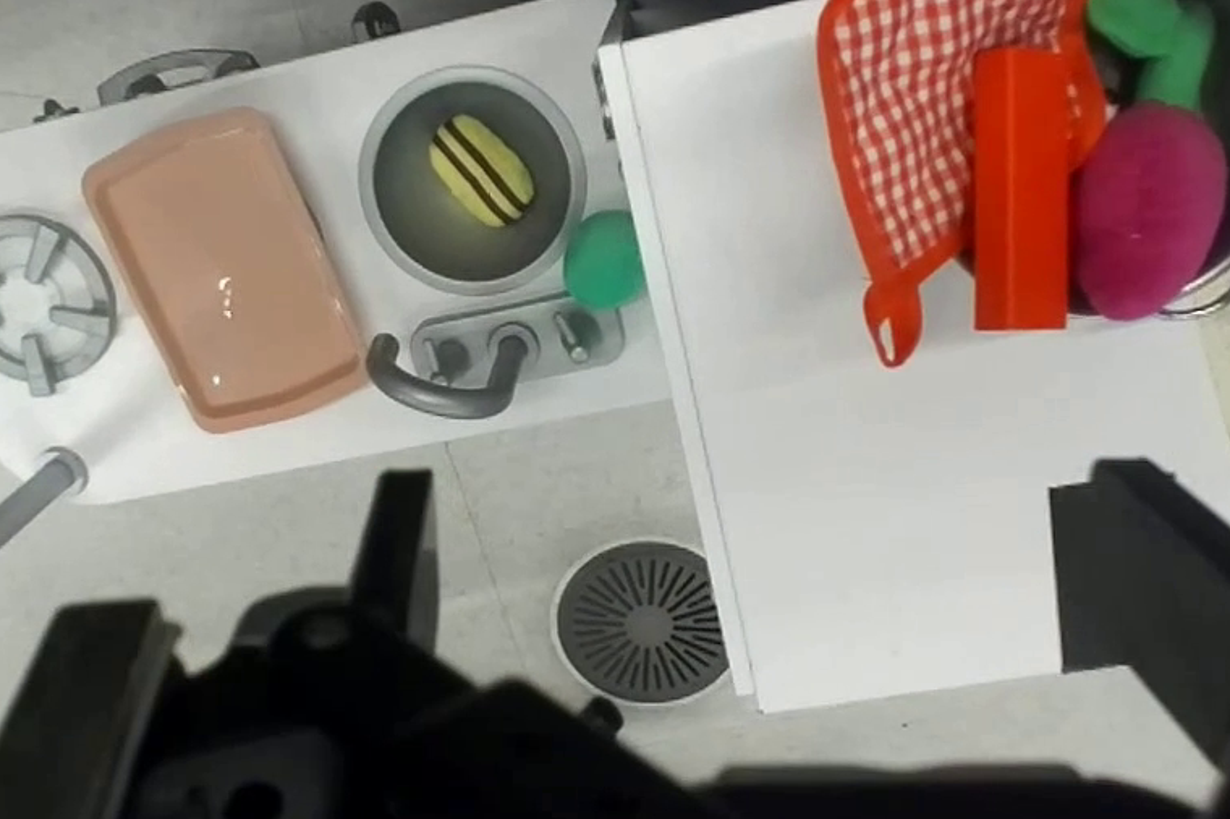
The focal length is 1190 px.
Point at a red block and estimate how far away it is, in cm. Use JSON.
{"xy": [1020, 191], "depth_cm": 38.6}
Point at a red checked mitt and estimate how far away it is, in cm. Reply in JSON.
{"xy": [923, 96], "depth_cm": 38.8}
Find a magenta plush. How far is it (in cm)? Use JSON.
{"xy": [1151, 209], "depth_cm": 37.4}
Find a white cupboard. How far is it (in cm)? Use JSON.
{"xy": [860, 497], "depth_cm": 49.8}
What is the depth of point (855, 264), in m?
0.465
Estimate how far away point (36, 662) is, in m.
0.110
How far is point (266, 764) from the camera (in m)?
0.111
